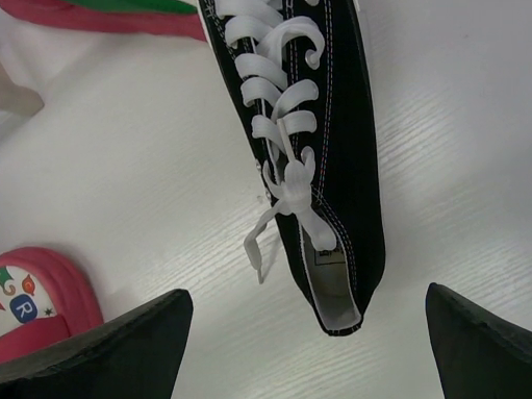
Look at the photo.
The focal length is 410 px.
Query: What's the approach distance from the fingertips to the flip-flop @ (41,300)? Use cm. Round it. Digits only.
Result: 8
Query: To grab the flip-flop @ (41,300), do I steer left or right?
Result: left
